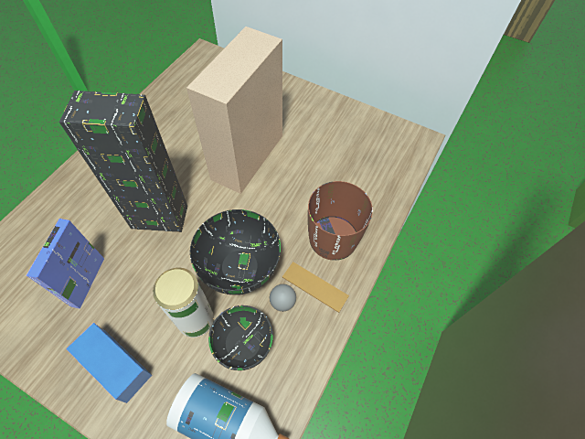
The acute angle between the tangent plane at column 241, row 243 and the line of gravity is 51 deg.
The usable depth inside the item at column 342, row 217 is 9.3 cm.
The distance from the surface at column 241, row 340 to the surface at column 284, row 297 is 8.7 cm.
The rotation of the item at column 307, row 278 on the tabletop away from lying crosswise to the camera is 33 deg.
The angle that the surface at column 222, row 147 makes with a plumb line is 0 deg.
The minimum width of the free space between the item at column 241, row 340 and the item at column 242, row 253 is 1.5 cm.
